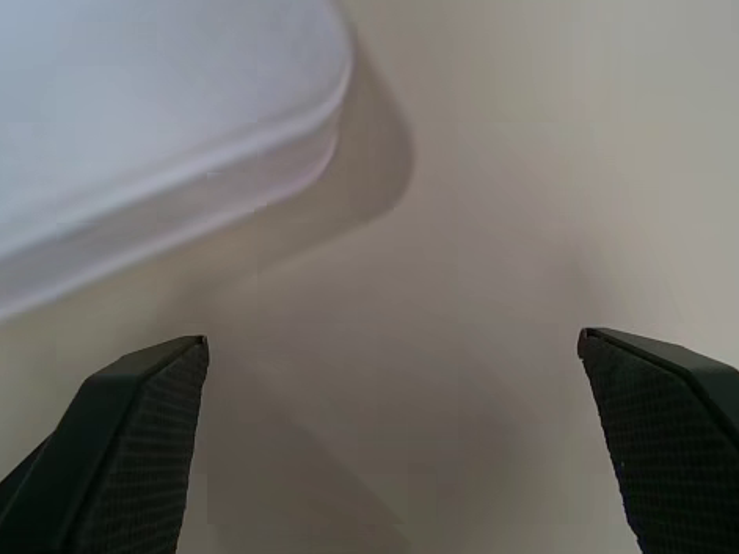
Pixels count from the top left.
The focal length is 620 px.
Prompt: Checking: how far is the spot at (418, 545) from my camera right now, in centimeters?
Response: Approximately 9.8 cm.

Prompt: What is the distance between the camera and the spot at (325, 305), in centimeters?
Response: 11.2 cm, roughly.

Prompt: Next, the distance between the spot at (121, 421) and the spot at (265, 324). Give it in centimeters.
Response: roughly 4.4 cm

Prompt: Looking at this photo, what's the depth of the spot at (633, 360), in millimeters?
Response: That's 86 mm.

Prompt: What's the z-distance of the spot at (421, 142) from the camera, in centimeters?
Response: It's about 12.5 cm away.

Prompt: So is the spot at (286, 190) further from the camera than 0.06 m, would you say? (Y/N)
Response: Y

